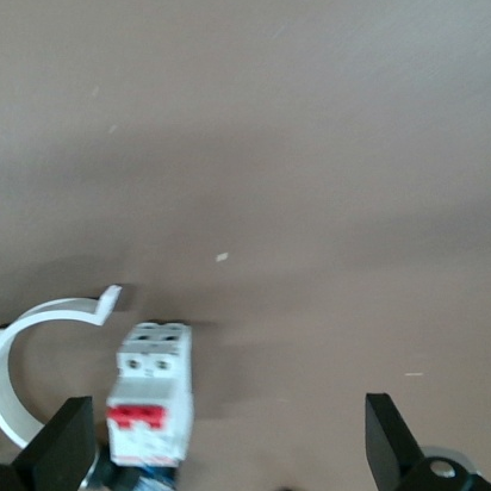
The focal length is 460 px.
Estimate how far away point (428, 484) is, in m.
0.099
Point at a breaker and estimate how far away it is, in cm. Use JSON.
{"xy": [150, 403], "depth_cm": 25.6}
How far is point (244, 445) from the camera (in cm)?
34.0
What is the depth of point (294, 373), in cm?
32.3
